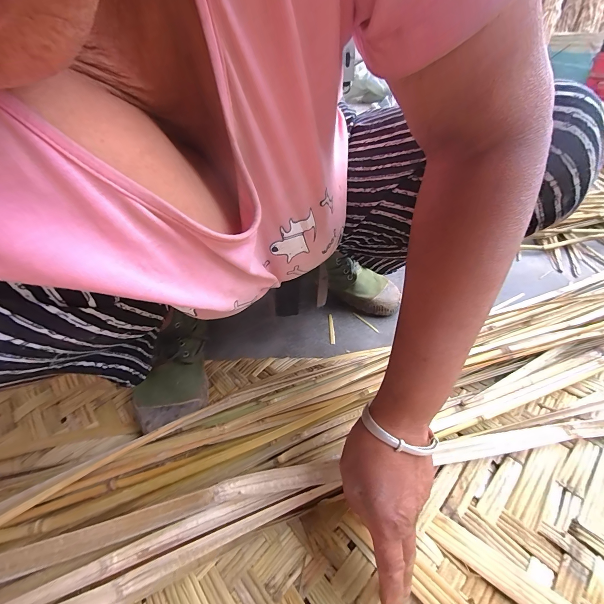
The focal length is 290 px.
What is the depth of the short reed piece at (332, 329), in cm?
50.2
